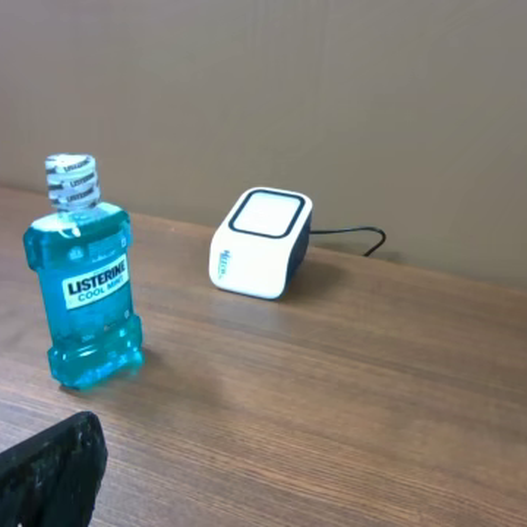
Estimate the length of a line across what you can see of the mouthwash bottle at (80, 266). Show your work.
Physical size ≈ 17.4 cm
Opposite edges: (68, 154), (93, 384)
Size in pixels = √((93 − 68)² + (384 − 154)²) = 231 px
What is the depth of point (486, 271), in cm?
63.8
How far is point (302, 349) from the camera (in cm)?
44.3
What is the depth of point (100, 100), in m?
0.687
